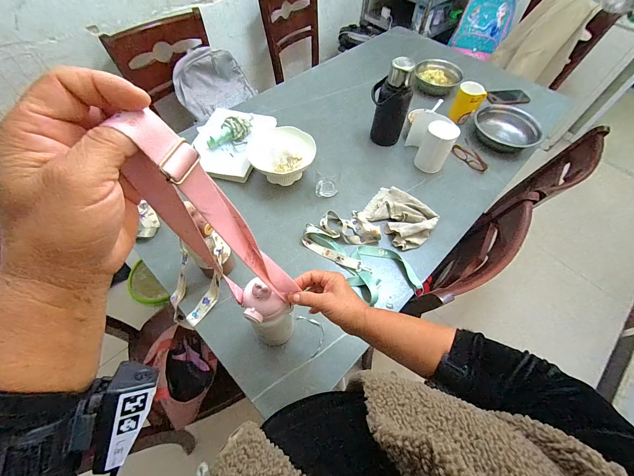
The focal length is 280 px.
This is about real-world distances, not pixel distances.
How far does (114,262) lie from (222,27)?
146.6 cm

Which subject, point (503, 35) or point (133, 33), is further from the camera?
point (503, 35)

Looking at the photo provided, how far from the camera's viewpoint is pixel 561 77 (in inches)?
52.39

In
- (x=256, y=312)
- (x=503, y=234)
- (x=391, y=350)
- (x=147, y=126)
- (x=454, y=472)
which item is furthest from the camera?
(x=503, y=234)

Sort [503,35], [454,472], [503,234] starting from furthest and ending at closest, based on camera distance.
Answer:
1. [503,35]
2. [503,234]
3. [454,472]

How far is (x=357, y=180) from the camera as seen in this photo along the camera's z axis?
33.20 inches

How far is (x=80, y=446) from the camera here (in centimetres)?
18.8

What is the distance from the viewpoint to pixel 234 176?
817 mm

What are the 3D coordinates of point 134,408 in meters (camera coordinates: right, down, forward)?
(-0.130, 0.122, 0.201)

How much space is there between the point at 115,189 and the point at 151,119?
4.9 centimetres

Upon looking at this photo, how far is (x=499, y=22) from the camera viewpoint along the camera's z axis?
4.849ft

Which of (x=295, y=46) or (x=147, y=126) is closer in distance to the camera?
(x=147, y=126)

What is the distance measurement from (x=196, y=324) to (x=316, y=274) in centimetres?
33.4

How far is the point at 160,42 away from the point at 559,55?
69.25 inches

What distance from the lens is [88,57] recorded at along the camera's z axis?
1097 millimetres

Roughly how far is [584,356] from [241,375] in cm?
160.6

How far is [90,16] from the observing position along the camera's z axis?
1.036 metres

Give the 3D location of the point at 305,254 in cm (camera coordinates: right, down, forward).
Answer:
(-3.0, 4.1, 71.5)

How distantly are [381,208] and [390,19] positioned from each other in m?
1.569

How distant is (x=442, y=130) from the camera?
0.772 meters

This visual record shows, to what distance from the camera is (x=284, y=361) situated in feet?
1.910

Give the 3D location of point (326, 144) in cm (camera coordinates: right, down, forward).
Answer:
(3.1, -30.6, 91.9)
